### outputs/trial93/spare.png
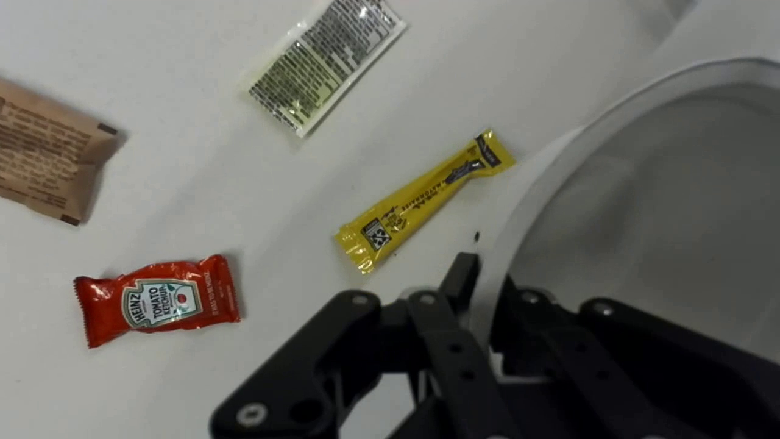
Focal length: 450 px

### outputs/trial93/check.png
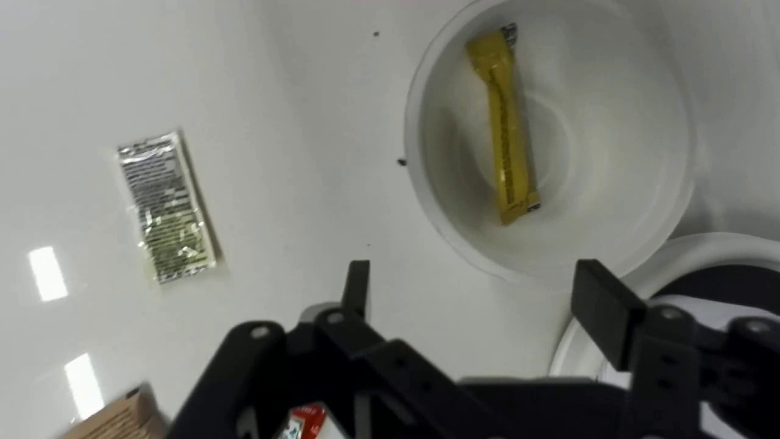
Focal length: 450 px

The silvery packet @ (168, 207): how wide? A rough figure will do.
Approx. 4 cm

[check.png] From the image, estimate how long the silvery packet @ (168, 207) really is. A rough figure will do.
Approx. 8 cm

